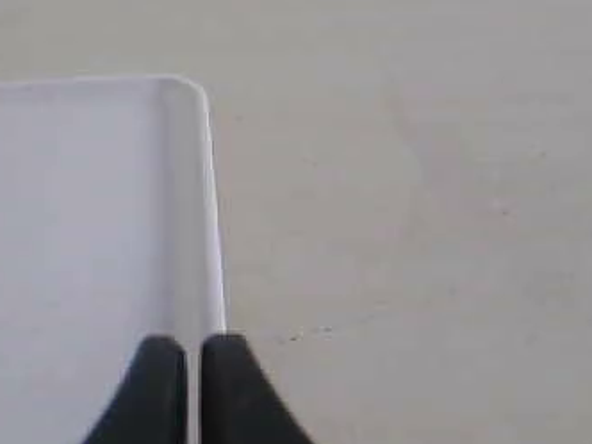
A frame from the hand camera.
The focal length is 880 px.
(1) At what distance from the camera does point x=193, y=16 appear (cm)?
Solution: The depth is 57.3 centimeters.
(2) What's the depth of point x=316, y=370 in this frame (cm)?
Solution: 34.3 centimeters.
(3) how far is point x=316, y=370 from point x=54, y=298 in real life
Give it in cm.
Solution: Roughly 11.5 centimeters in a straight line.
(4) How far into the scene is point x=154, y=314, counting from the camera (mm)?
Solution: Depth: 362 millimeters.
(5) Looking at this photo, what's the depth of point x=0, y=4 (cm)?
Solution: It's 58.8 centimeters away.
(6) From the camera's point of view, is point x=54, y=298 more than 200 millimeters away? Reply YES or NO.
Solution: YES.
